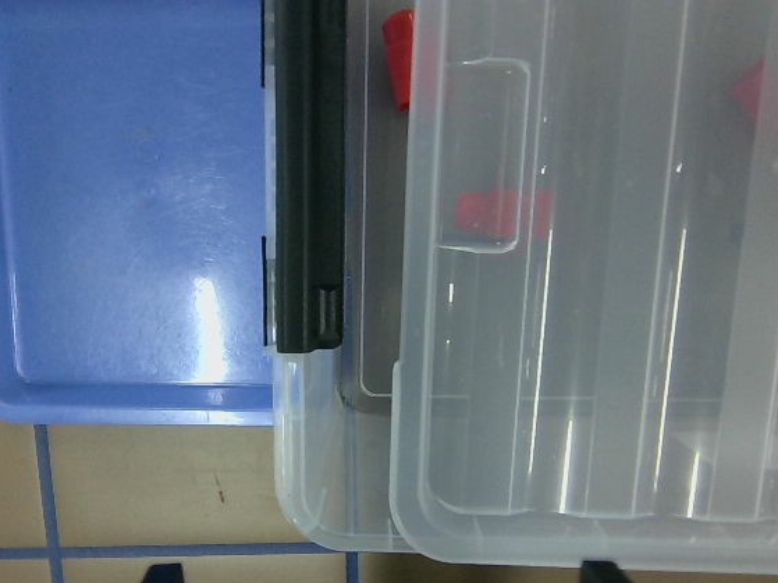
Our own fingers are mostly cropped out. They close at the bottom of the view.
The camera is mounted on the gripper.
Could you work out how far sideways the hand needs to shift to line up with the blue tray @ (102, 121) (centimeters)?
Answer:
left by 17.9 centimetres
Along the approach axis, how far is the blue tray ahead of the jaws (centimeters)?
Answer:
31.8 centimetres
Where does the blue tray lie vertically with respect to the gripper's line of approach, according to the wrist camera (centimeters)?
Answer:
up by 17.8 centimetres
